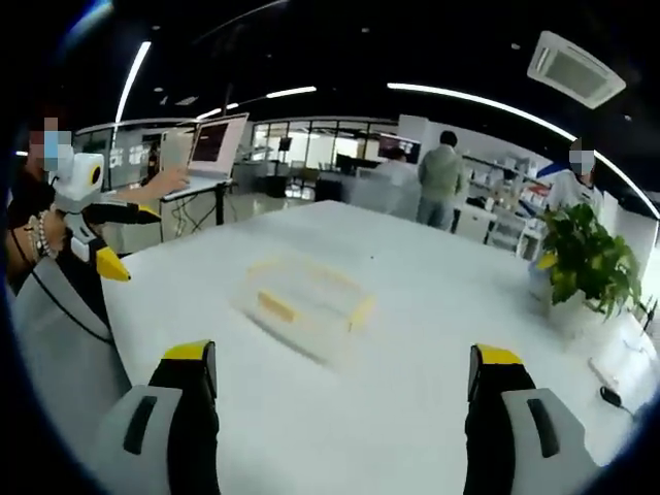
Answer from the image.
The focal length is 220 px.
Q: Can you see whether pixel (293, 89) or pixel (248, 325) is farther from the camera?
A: pixel (293, 89)
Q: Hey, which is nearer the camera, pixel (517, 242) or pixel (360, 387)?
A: pixel (360, 387)
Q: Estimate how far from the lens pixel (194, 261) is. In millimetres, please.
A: 439 mm
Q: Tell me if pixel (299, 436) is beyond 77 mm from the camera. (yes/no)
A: yes
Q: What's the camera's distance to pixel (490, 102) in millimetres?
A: 2863 mm
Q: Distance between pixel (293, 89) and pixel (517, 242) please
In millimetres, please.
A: 5693 mm
